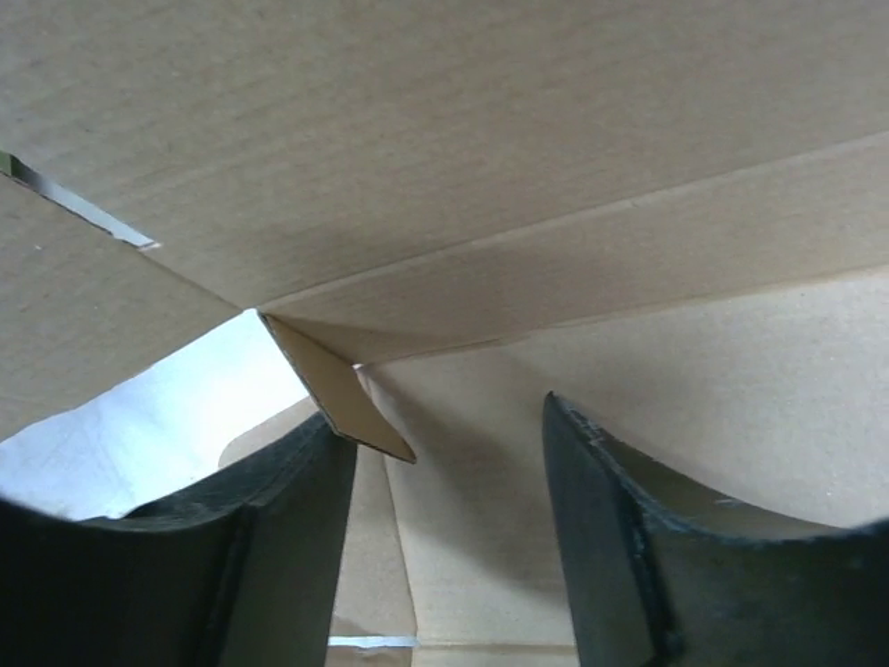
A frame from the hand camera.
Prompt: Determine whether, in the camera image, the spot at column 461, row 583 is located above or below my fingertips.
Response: Below

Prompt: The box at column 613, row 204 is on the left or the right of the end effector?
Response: Right

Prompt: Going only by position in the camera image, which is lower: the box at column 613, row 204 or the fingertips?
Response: The fingertips

